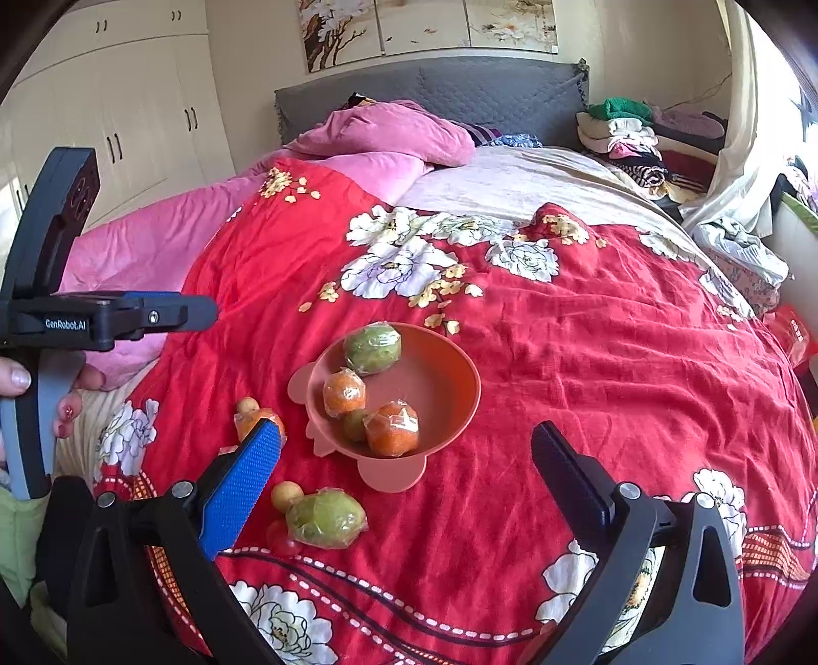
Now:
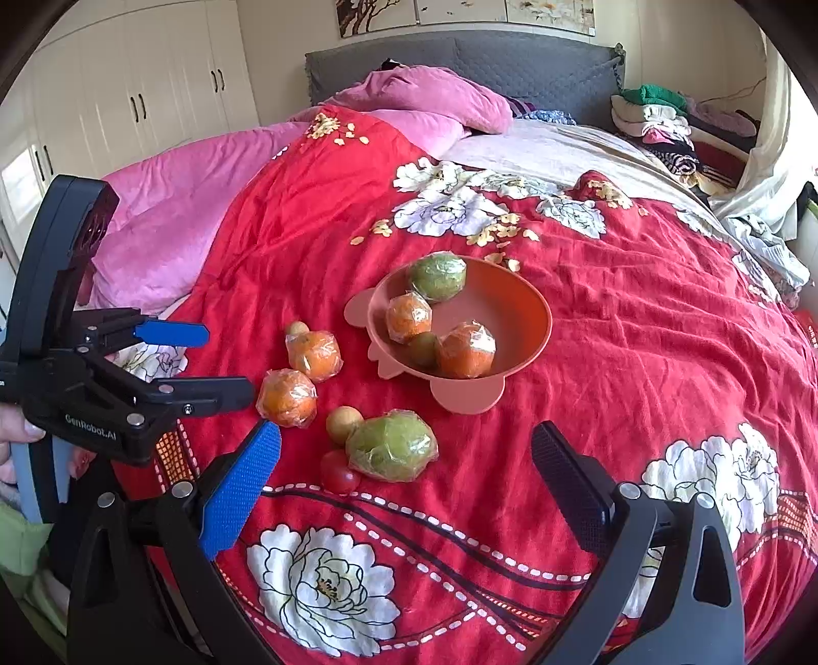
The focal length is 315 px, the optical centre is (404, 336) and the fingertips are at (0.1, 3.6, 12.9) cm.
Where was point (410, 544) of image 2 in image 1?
[345, 602]
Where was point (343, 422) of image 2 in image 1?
[283, 497]
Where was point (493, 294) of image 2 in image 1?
[429, 362]
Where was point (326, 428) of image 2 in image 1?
[271, 500]
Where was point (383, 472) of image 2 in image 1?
[316, 543]
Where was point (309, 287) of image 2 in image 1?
[259, 359]
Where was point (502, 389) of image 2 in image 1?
[424, 467]
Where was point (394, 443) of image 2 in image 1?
[321, 521]
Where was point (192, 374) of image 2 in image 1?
[161, 444]
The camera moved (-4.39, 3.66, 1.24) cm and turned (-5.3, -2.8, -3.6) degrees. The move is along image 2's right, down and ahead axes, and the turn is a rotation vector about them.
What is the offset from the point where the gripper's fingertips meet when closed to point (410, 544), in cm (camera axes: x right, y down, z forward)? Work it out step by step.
Same point in image 1: (345, 602)
Lens distortion: too large to triangulate
Depth by eye ≈ 14.8 cm
Right of the camera ≈ 0.3 cm
Down from the camera ≈ 11.6 cm
Offset = (right, down, depth) − fingertips = (0.3, 11.6, 14.8) − (0.1, 3.6, 12.9) = (0.2, 8.0, 1.9) cm
Between the fingers? no
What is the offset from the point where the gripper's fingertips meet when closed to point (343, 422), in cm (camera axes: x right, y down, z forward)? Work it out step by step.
Same point in image 1: (283, 497)
Lens distortion: too large to triangulate
Depth by eye ≈ 19.5 cm
Right of the camera ≈ -4.0 cm
Down from the camera ≈ 5.5 cm
Offset = (right, down, depth) − fingertips = (-4.0, 5.5, 19.5) − (0.1, 3.6, 12.9) = (-4.1, 1.9, 6.6) cm
Between the fingers? no
